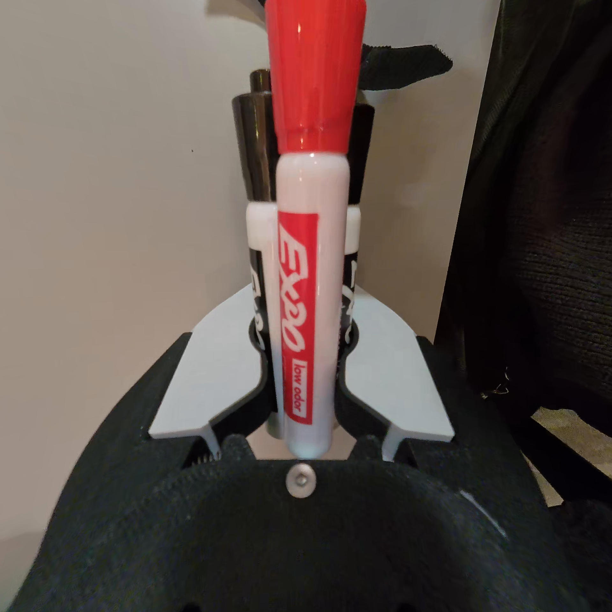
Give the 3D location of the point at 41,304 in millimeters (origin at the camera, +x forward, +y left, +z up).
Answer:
(150, 155, 1)

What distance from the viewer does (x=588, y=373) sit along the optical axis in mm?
174

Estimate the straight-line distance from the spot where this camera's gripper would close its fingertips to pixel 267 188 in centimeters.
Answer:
8.0

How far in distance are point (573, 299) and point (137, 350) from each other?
290 mm

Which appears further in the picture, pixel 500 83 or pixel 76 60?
pixel 500 83

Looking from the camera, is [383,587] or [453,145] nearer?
[383,587]

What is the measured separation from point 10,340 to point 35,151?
10.8 centimetres

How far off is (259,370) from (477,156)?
27.7 cm

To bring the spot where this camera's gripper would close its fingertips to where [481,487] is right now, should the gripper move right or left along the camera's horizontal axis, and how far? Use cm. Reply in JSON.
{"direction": "right", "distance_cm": 3.8}

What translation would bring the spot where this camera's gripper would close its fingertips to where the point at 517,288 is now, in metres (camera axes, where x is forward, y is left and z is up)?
(0.066, -0.175, 0.005)

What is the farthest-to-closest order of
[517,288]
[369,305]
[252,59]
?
1. [517,288]
2. [252,59]
3. [369,305]

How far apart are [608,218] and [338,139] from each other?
22.5 cm

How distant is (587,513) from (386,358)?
0.815 feet

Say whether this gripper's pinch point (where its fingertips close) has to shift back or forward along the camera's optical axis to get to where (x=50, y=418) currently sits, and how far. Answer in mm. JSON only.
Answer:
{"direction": "forward", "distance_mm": 23}

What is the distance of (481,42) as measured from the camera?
0.149 metres

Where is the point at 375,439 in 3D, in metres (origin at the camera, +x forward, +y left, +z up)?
(0.060, -0.016, -0.031)

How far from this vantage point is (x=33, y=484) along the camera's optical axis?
6.98 inches

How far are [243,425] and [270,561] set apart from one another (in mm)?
33

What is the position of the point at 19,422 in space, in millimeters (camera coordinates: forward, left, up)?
(165, 184, -75)

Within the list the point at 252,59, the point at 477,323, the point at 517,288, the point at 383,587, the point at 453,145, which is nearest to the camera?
the point at 383,587

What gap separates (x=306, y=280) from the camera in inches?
2.53

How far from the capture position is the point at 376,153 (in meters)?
0.156

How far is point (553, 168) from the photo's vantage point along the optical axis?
191mm

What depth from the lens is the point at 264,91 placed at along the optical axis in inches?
2.35

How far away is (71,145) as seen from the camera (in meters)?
0.133

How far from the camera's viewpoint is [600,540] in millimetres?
174

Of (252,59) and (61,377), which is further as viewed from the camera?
(61,377)
